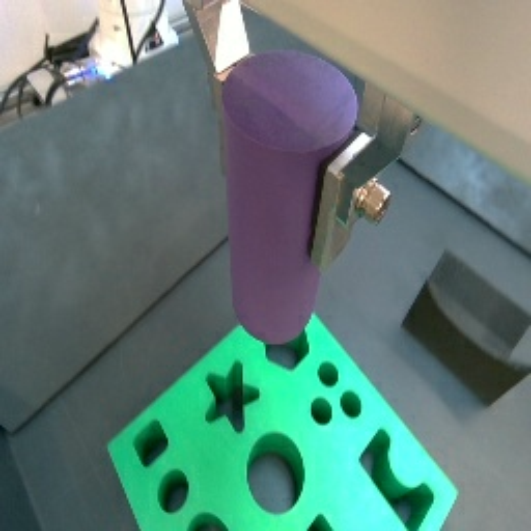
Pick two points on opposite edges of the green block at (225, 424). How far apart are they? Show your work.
Physical size ≈ 26.2 cm
Edge pixels: (129, 424), (403, 424)
Apparent size = 403 − 129 = 274 px
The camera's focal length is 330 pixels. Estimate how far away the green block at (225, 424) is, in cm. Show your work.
Depth = focal length × physical size / apparent size = 330 × 26.2 / 274 = 31.6 cm
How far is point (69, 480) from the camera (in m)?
0.321
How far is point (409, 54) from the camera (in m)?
0.057
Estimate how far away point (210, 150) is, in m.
0.455
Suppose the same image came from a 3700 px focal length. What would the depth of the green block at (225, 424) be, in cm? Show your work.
Depth = focal length × physical size / apparent size = 3700 × 26.2 / 274 = 353.8 cm
